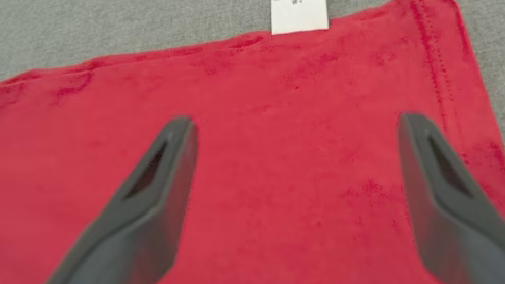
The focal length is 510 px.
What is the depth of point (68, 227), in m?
0.206
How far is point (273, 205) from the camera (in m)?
0.186
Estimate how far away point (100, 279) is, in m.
0.070
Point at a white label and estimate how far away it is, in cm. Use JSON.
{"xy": [298, 3], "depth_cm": 23.8}
